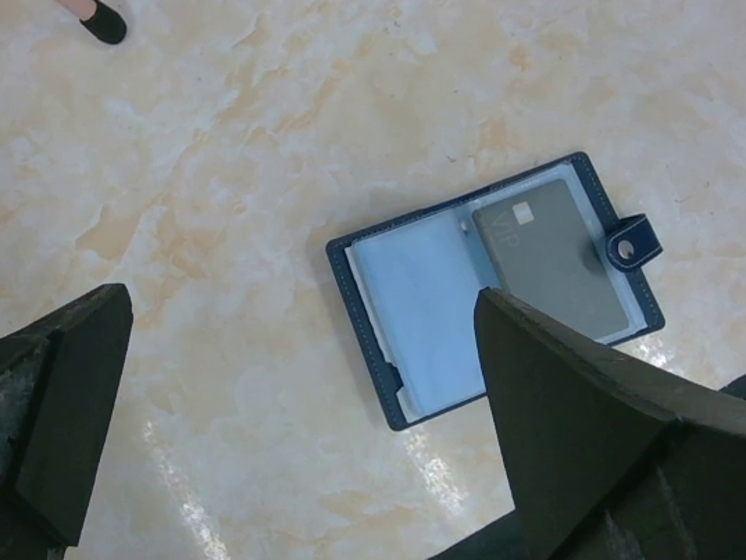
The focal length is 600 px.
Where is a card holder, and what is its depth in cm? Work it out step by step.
Location: (421, 310)
Edges: (357, 338), (652, 230)
Span in pixels = √((652 - 357)² + (338 - 230)²) = 314 px
Physical span ≈ 16.2 cm
Depth = focal length · physical span / span in pixels = 600 · 16.2 / 314 = 31.0 cm
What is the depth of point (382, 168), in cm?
34.5
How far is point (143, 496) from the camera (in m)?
0.332
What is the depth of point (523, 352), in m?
0.116
